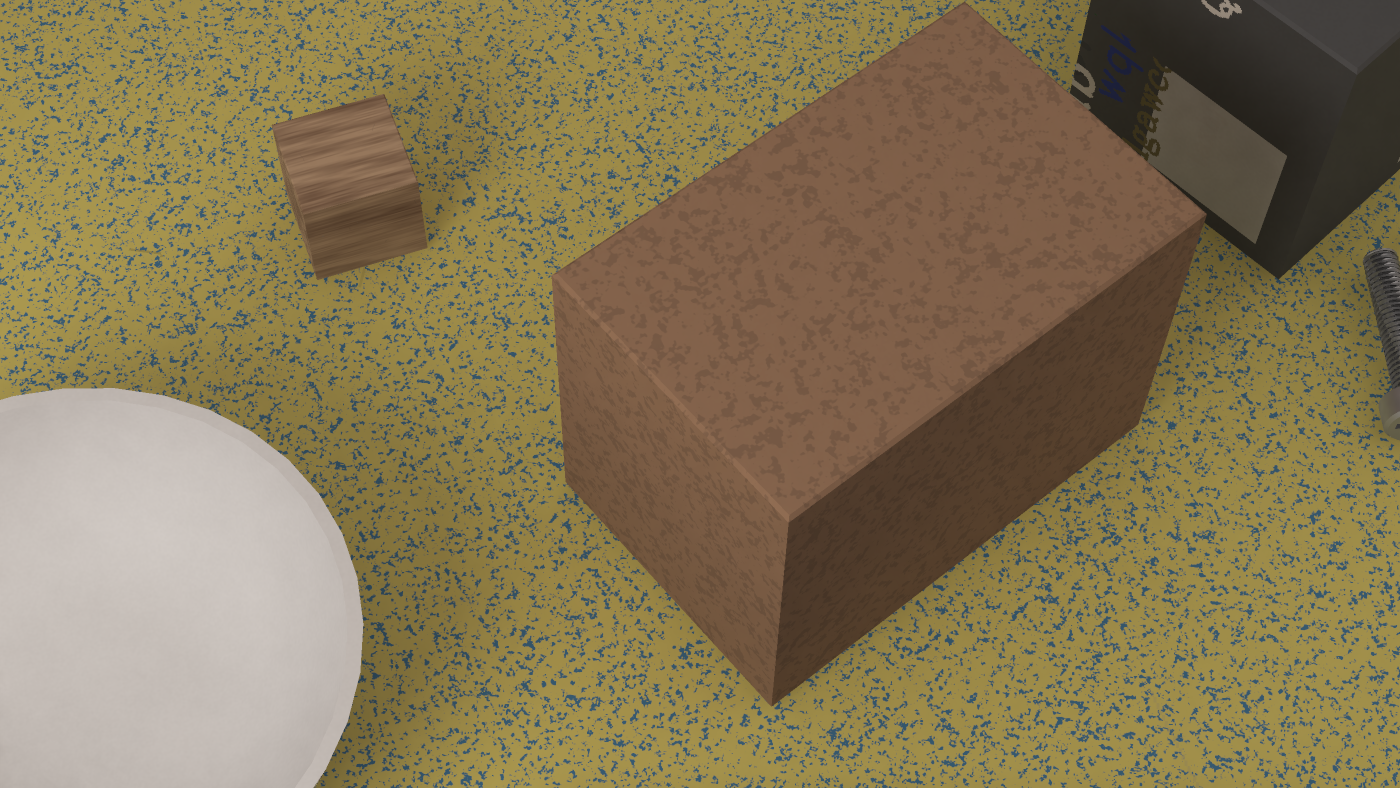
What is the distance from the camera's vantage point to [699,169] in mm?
576

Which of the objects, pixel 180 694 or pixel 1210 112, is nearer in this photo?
pixel 180 694

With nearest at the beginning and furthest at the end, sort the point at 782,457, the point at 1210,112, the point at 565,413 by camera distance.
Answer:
the point at 782,457 < the point at 565,413 < the point at 1210,112

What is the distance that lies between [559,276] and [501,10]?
15.7cm

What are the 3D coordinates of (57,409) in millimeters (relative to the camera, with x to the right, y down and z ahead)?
(-132, 3, 502)

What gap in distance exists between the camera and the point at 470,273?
55.9cm

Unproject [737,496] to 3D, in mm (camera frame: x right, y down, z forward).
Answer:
(7, 19, 449)

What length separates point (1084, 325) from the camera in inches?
18.47

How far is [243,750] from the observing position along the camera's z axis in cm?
49.2

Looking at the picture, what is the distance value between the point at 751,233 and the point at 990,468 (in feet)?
0.23

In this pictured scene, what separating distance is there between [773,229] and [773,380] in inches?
1.33

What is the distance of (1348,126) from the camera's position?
1.701 ft

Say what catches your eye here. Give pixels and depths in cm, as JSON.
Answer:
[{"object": "block", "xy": [351, 186], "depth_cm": 53.9}]

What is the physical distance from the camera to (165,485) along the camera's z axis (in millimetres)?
510

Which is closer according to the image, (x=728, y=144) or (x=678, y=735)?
(x=678, y=735)

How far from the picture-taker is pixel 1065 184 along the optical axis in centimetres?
47.4

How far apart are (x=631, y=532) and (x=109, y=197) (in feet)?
0.51

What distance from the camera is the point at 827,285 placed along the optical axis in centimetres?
46.1
